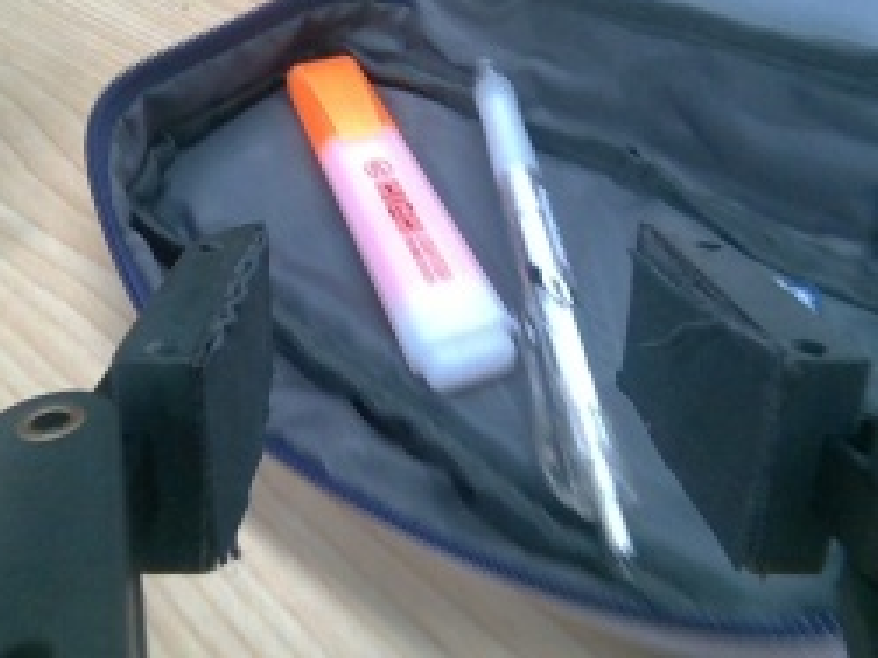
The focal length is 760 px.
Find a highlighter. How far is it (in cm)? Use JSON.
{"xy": [435, 295], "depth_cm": 17.4}
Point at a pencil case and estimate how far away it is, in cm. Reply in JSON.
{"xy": [788, 96], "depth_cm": 18.3}
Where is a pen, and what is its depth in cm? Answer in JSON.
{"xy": [571, 435], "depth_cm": 15.7}
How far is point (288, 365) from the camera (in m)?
0.173
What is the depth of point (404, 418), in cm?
15.8
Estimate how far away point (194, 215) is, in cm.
21.4
